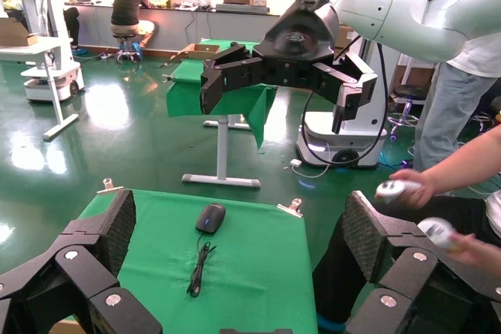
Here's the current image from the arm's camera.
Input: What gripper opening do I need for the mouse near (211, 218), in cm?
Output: A gripper closing on the mouse near (211, 218) needs an opening of about 6.3 cm.
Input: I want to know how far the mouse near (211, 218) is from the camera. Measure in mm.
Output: The distance from the camera to the mouse near (211, 218) is 835 mm.
